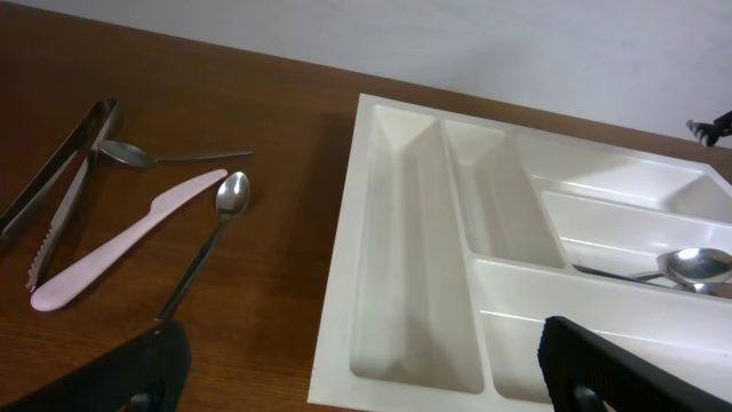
[request] Which way should a virtual pan shift the view, left or right, so that the thin metal handle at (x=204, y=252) drifts toward the edge?
[1] left
[2] right
[reply] [2] right
[request] For someone facing the lens head-on, which arm, right or left, would have to reach across their body to touch the thin metal handle?
[1] right
[2] left
[reply] [2] left
